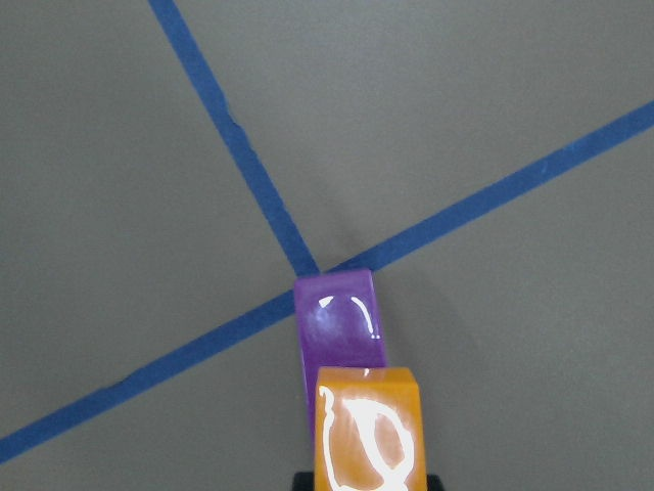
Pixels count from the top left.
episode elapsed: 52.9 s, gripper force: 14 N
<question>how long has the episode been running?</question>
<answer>The episode has been running for 52.9 s.</answer>
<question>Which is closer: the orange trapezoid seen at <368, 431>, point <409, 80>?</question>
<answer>The orange trapezoid seen at <368, 431></answer>
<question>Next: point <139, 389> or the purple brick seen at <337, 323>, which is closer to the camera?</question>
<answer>The purple brick seen at <337, 323></answer>
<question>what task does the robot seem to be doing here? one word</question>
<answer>Stacking</answer>
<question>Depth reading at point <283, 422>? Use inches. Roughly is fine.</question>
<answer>8 inches</answer>
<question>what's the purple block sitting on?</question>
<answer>The purple block is on a grey surface marked with blue lines.</answer>
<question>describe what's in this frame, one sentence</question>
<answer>A shiny orange block at the bottom edge partly covers a purple block on a grey surface crossed by blue lines.</answer>
